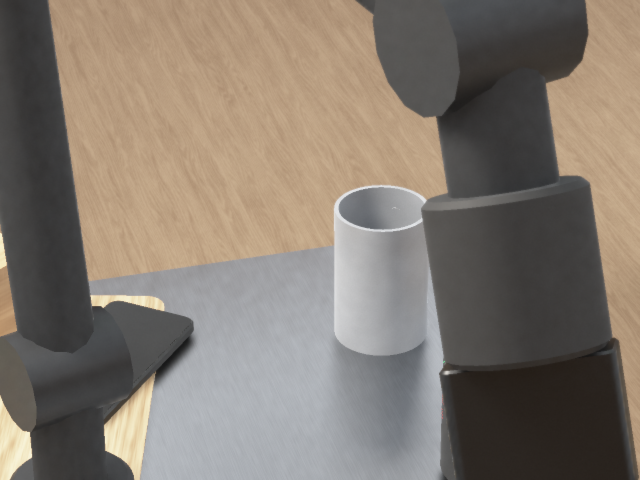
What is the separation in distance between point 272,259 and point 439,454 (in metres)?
0.293

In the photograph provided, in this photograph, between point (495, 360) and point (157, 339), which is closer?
point (495, 360)

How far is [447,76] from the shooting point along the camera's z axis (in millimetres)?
890

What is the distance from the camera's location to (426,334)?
162.1 centimetres

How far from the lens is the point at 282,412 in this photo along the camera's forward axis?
1534mm

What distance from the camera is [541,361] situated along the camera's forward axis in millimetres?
898

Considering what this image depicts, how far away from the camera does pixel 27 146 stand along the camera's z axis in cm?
127.8

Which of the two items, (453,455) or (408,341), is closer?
(453,455)

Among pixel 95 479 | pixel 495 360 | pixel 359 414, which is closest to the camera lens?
pixel 495 360

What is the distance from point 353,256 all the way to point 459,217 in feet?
2.182

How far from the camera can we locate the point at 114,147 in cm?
361.0

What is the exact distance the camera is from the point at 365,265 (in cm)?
156.1

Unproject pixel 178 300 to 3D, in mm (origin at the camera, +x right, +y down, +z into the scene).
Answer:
(-109, 47, 1666)

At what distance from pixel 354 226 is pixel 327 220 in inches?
72.45

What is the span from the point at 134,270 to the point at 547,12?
239.6 cm

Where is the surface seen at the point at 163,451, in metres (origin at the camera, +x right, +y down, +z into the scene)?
(-0.108, 0.147, 1.493)

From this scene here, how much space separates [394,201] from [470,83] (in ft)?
2.355

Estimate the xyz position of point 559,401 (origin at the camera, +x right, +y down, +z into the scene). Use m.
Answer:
(0.102, 0.069, 0.915)

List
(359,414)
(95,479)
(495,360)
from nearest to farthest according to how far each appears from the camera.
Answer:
(495,360)
(95,479)
(359,414)

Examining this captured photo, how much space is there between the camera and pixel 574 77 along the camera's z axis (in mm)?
3835

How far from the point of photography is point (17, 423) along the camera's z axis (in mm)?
1358

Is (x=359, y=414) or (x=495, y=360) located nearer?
(x=495, y=360)

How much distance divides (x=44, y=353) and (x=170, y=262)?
1956 millimetres
